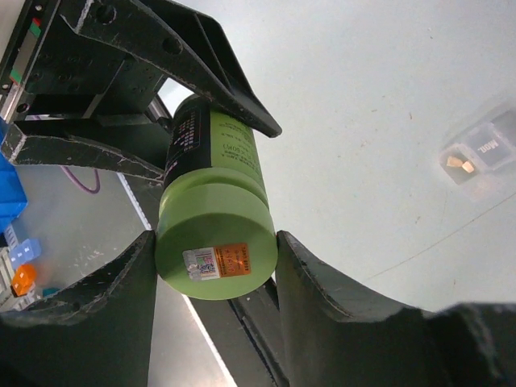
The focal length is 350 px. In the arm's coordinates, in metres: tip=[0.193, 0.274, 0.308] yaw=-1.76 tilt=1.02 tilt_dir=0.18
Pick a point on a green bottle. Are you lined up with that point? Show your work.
Green bottle: pixel (216, 241)
Spot straight below the gripper: (219, 234)
Gap right in the image: about 0.010 m
Gap up in the image: about -0.001 m
Image right, in the arm's axes = (cos(yaw), sin(yaw)) = (cos(-1.76), sin(-1.76)) = (-0.188, -0.982)
Image up, in the arm's axes = (-sin(yaw), cos(yaw)) = (0.982, -0.188)
Move = gap right * image right + gap up * image up = 0.010 * (-0.188, -0.982) + (-0.001) * (0.982, -0.188) = (-0.003, -0.010) m
Target = tip + move = (0.193, 0.274) + (-0.003, -0.010) = (0.190, 0.264) m
Distance to move = sqrt((-0.003)^2 + (-0.010)^2) = 0.010 m
Lined up (within 0.02 m)? 0.010 < 0.02, so yes
